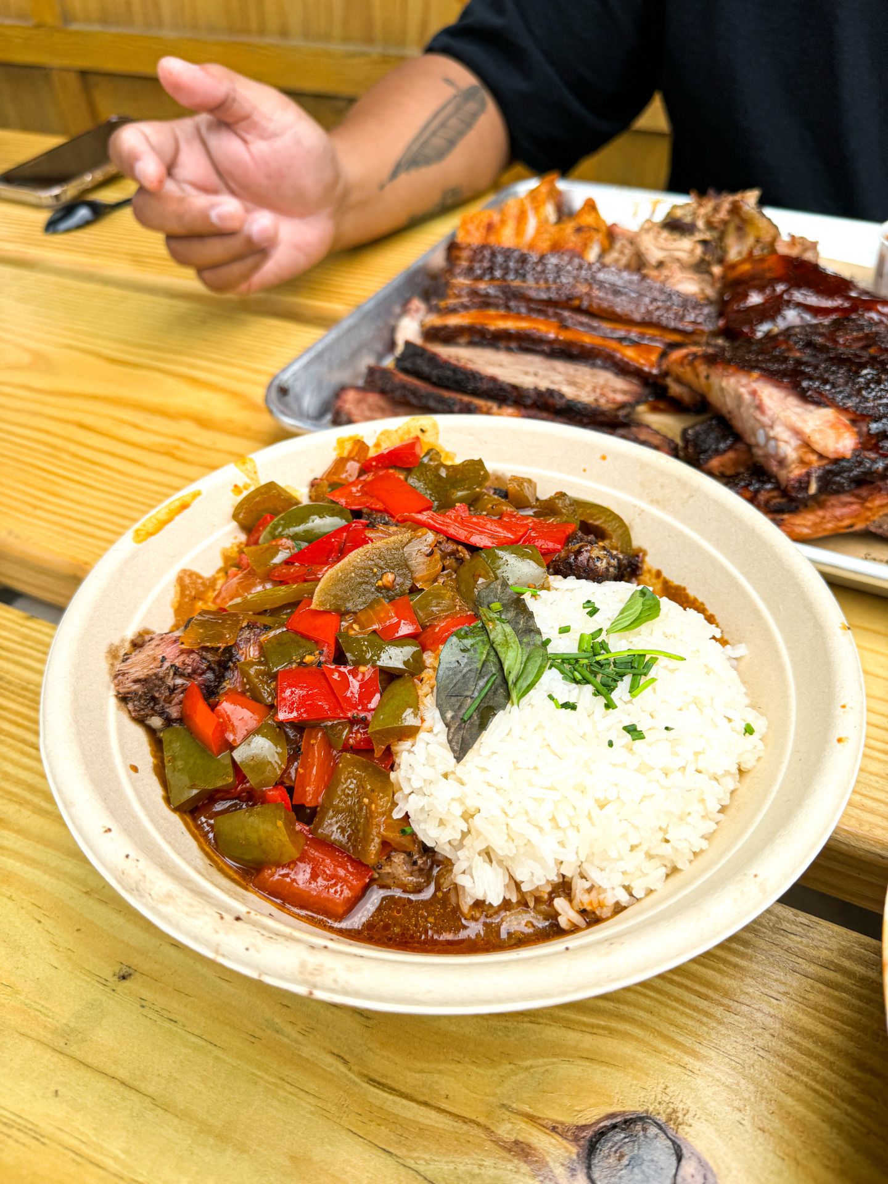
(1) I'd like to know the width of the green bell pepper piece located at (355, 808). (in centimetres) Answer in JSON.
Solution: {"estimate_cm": 2.0}
